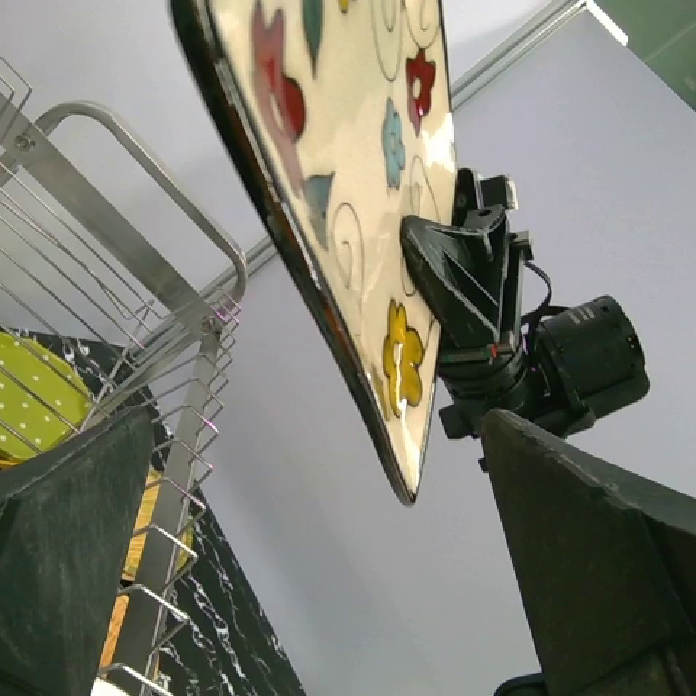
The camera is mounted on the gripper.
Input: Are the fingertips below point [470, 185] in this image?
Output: yes
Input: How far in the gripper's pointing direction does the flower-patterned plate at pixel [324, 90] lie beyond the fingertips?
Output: 7.3 cm
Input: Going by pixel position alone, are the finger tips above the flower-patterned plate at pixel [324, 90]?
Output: no
